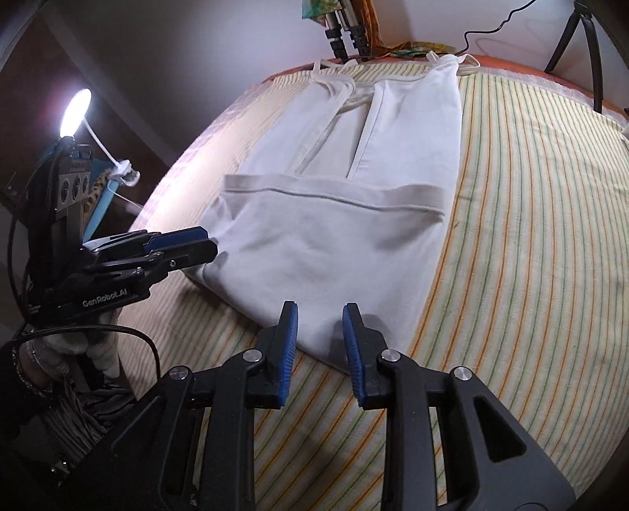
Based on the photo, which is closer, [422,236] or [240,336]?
[422,236]

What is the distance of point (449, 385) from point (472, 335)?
4.4 cm

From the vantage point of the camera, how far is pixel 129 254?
0.546 ft

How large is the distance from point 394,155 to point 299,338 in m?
0.144

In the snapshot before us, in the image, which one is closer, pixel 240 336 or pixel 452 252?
pixel 452 252

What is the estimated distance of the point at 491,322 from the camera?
0.299ft

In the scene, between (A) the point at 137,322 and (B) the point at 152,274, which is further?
(A) the point at 137,322

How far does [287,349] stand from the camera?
84mm

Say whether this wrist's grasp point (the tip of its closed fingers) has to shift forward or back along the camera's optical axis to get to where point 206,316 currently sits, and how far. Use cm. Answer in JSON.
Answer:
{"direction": "forward", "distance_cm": 3.5}

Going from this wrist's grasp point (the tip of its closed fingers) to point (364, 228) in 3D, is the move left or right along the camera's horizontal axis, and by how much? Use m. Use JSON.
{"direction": "right", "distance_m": 0.028}

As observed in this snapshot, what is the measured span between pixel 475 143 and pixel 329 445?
8.79 inches

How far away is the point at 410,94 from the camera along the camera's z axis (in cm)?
20.1

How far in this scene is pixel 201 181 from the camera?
0.293m

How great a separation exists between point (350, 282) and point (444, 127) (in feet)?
0.492

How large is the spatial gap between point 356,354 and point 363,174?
0.129 metres

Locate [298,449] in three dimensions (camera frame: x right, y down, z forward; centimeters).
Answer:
(-0.9, 10.6, 9.4)

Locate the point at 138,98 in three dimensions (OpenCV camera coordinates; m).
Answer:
(-0.982, -0.836, 0.878)

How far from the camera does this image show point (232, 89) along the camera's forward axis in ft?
2.075

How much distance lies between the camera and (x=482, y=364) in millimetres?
84

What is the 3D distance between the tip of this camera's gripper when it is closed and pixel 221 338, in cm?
7.2

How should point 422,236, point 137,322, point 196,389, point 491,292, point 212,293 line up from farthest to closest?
1. point 137,322
2. point 212,293
3. point 422,236
4. point 491,292
5. point 196,389

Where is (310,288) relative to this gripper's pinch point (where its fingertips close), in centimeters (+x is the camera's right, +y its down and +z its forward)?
(-0.4, -1.4, 0.8)

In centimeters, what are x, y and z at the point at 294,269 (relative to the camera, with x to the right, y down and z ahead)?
(-1.3, 1.3, 14.6)

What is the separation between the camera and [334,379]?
112mm

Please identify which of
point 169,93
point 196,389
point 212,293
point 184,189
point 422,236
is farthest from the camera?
point 169,93

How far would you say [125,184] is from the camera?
0.520 meters

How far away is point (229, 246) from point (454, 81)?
267mm
